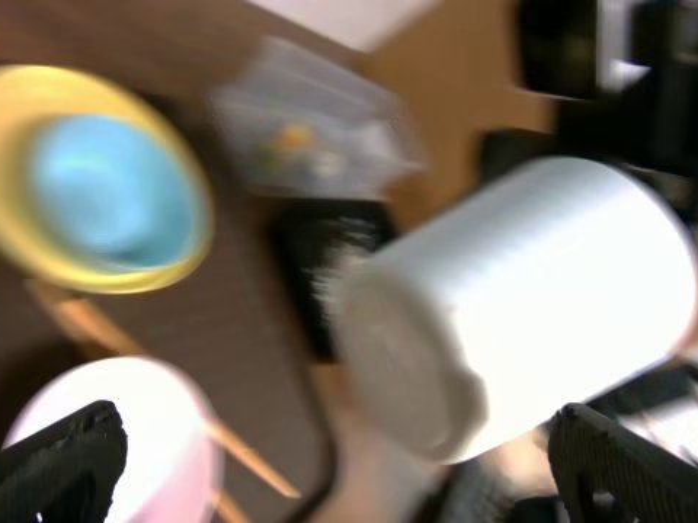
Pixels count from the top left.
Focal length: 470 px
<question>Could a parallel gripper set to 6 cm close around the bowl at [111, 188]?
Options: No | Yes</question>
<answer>No</answer>
